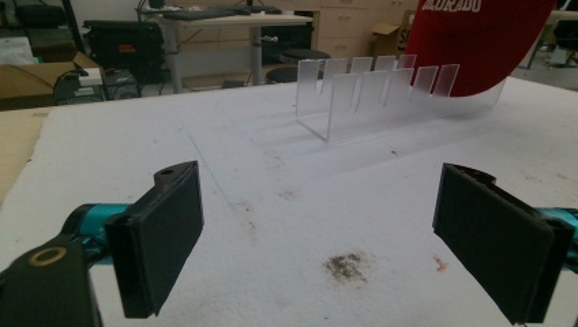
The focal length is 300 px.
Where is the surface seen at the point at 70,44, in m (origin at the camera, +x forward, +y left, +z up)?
(2.375, 1.764, 0.962)

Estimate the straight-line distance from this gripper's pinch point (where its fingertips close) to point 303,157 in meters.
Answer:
0.156

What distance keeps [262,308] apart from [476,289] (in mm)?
111

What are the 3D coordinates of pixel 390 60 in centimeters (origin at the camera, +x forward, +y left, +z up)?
(37.0, -13.0, 12.8)

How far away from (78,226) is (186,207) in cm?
2.6

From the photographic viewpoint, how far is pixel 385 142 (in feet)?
1.002

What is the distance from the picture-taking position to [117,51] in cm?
229.3

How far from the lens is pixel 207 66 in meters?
1.946

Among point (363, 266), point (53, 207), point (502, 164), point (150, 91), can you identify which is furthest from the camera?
point (150, 91)

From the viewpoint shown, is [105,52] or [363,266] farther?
[105,52]

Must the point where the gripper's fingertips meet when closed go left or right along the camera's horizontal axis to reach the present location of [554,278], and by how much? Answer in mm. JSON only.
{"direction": "right", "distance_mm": 47}

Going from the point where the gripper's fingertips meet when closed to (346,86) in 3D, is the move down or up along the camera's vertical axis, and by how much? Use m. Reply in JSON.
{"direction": "up", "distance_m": 0.078}

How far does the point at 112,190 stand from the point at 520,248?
230mm

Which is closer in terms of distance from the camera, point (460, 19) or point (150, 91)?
point (460, 19)

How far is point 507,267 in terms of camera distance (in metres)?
0.072

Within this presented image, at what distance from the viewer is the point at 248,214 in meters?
0.196

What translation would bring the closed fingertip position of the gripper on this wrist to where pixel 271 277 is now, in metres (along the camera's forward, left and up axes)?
(0.040, 0.019, -0.053)

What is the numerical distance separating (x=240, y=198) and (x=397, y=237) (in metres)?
0.107

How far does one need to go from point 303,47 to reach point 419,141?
2770 mm

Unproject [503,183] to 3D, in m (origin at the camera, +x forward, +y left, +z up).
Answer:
(0.245, -0.181, -0.017)

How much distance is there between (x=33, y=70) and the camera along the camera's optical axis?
1808mm

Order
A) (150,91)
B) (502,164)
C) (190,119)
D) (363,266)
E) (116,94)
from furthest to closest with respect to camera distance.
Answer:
(150,91), (116,94), (190,119), (502,164), (363,266)

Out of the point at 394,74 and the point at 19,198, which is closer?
the point at 19,198

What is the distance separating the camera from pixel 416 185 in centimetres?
23.6

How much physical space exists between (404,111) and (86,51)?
2.793 meters

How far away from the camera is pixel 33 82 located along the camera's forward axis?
5.916ft

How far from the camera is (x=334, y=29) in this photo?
2887 millimetres
